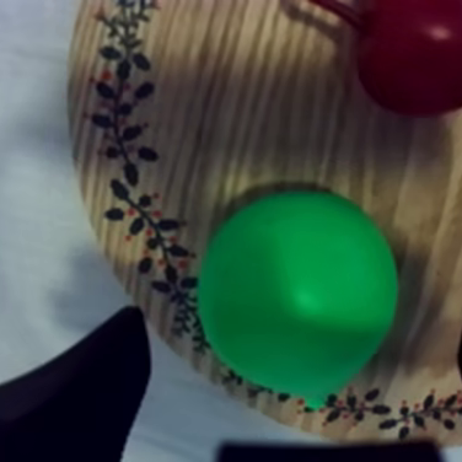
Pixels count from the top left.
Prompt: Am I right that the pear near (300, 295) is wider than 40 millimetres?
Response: yes

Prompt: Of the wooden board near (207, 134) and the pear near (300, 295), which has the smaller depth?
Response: pear

